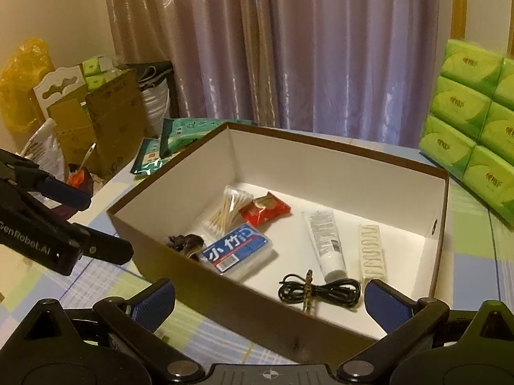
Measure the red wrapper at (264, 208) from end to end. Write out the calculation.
Real span ≈ 6.4 cm
Opposite edges: (243, 218), (282, 201)
Span in pixels = √((282 − 243)² + (218 − 201)²) = 43 px
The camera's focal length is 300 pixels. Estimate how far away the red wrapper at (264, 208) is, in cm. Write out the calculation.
Depth = focal length × real span / span in pixels = 300 × 6.4 / 43 = 44.7 cm
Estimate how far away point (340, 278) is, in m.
0.332
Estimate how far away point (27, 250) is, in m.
0.114
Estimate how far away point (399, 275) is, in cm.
35.5
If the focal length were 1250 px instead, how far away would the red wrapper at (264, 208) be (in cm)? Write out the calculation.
Depth = focal length × real span / span in pixels = 1250 × 6.4 / 43 = 186.0 cm
